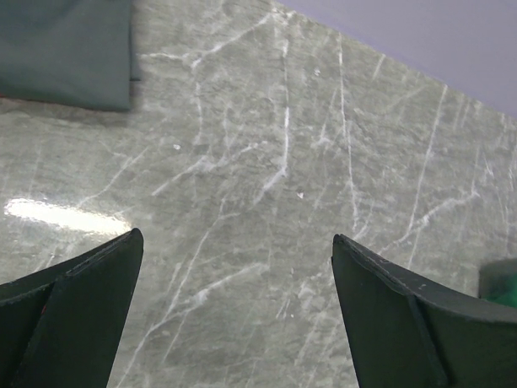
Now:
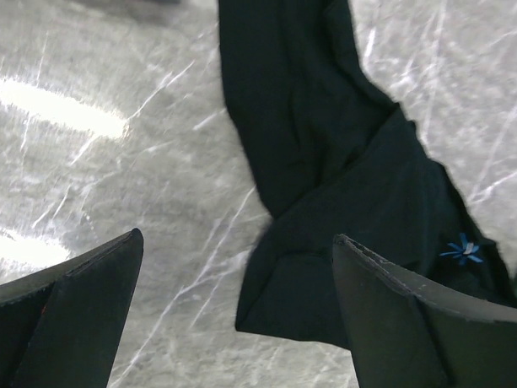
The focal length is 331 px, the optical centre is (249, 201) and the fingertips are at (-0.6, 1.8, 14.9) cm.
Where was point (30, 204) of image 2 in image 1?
[26, 262]
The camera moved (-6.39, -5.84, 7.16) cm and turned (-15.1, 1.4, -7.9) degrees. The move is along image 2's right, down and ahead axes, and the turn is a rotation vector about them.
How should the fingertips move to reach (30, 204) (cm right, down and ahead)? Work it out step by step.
Match in image 1: (26, 262)
Lens distortion: small
Corrected for the turn = (26, 262) rotated by (15.1, -1.4, 7.9) degrees = (14, 142)
Shift in y = 142 - 204 = -62 px
Pixels from centre = 142 - 201 = -59 px
Depth = (focal length · move down - pixels from centre · move ahead) / shift = (331 · (-5.84) - (-59) · 7.16) / (-62) = (-1933.04 - (-422.44)) / (-62) = -1510.6 / (-62) = 24.4 cm
Right of the camera ≈ -16.3 cm
Down from the camera ≈ 0.2 cm
From the fingertips = (right, down, depth) - fingertips = (-16.3, 0.2, 24.4) - (-0.6, 1.8, 14.9) = (-15.7, -1.6, 9.5) cm
Is that point where the fingertips would close? no
